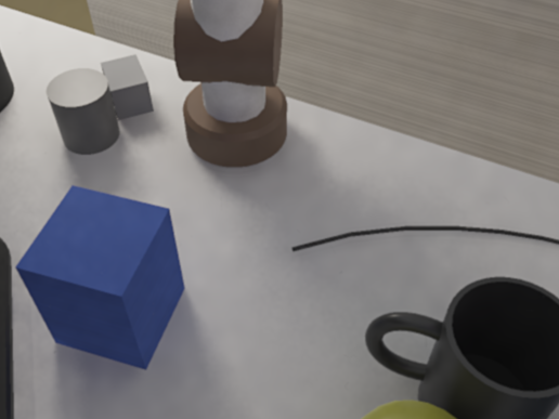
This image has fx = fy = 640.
**Question:** Is the block at pixel (128, 87) nearer than 10 inches to the camera or not? (yes/no)
**Answer:** no

**Question:** Find the real distance, not the image one, between the mug at pixel (499, 347) and the block at pixel (128, 87). [inches]
**Answer:** 13.4 inches

**Question:** In this picture, how far from the camera is the mug at pixel (499, 347) (inches)?
**Answer:** 14.8 inches

**Question:** From where this photo was taken, how far away is the spot at pixel (106, 261) (inches)?
**Answer:** 13.4 inches

**Question:** Please identify which of the spot at pixel (306, 86) and the cylinder at pixel (83, 110) is nearest the camera.
**Answer:** the cylinder at pixel (83, 110)

**Question:** Quick one: depth of the spot at pixel (66, 220) (inches)?
**Answer:** 14.1 inches

**Question:** Quick one: depth of the spot at pixel (468, 341) (inches)?
**Answer:** 14.9 inches

